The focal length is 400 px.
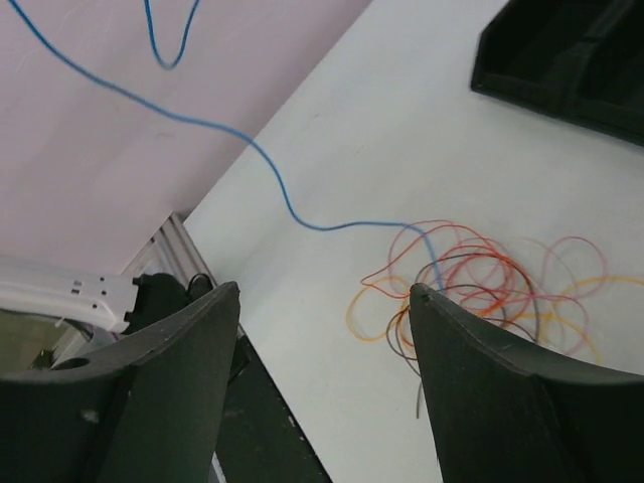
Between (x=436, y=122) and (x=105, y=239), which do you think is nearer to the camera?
(x=436, y=122)

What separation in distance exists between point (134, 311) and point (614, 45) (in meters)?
0.606

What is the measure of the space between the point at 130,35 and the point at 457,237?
57.4 centimetres

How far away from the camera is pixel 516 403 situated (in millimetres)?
65

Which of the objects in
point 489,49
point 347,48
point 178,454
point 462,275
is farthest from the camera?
point 347,48

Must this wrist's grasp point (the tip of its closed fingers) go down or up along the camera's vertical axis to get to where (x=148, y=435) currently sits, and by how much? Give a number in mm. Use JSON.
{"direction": "down", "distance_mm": 19}

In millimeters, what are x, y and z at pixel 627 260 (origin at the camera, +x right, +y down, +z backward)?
(279, 15, -360)

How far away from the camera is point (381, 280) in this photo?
49.2 cm

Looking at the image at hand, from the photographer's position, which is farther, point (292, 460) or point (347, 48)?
point (347, 48)

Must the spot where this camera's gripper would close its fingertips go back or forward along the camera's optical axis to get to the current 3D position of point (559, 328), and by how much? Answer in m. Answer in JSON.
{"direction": "forward", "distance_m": 0.218}

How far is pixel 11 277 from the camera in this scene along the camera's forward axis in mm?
420

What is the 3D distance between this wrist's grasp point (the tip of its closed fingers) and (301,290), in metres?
0.409

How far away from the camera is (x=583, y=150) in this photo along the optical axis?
0.422 m

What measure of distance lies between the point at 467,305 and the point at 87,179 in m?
0.653

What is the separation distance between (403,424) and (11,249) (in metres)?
0.707

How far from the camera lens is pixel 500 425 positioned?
0.232 ft

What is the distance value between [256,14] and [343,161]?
321 millimetres

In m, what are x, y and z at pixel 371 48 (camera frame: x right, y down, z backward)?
(0.079, -0.343, -0.686)

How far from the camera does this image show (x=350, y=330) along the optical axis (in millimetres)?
487

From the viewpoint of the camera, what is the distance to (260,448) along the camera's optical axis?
48.5 centimetres

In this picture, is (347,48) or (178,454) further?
(347,48)

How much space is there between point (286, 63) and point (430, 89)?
0.321 m

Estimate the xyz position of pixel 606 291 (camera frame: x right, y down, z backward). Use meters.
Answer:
(0.258, 0.044, -0.359)

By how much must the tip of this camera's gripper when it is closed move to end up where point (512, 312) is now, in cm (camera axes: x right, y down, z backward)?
(18.9, 5.2, -24.5)

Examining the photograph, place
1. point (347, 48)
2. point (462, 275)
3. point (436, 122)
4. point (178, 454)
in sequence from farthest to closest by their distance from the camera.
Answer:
1. point (347, 48)
2. point (436, 122)
3. point (462, 275)
4. point (178, 454)

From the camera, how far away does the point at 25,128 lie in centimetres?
59.4

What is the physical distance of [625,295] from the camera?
35.1 centimetres
